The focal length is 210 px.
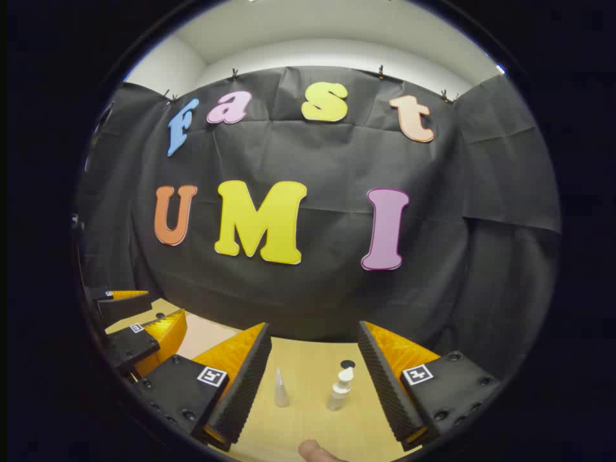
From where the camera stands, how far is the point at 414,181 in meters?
0.70

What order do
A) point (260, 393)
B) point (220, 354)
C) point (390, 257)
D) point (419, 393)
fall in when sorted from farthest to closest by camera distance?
point (390, 257) → point (260, 393) → point (220, 354) → point (419, 393)

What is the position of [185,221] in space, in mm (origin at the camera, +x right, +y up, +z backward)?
(-531, 59, -805)

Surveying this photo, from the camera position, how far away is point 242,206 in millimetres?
751

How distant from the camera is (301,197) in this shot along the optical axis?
0.73 meters

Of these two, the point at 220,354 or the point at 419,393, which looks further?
the point at 220,354

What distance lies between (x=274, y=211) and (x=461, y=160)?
0.88m

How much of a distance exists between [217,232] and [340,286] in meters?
0.52

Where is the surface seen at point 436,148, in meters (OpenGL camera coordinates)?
(0.529, 0.408, -0.707)

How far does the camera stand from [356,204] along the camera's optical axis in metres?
0.71

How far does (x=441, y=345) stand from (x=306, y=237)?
88.8 cm

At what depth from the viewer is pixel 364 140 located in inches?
28.84

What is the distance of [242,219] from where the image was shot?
0.75m

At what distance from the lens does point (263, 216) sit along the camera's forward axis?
0.74m

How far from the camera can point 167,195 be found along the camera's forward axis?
0.83 meters

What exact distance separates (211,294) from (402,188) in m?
0.89

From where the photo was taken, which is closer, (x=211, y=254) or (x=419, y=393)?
(x=419, y=393)

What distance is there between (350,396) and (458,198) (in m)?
0.95

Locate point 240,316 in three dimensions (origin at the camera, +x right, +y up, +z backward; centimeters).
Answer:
(-27.8, -38.9, -77.0)

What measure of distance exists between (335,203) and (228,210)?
394 mm

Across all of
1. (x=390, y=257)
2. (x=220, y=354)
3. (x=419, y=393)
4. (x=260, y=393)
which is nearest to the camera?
(x=419, y=393)

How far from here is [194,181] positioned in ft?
2.68

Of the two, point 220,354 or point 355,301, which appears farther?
point 355,301
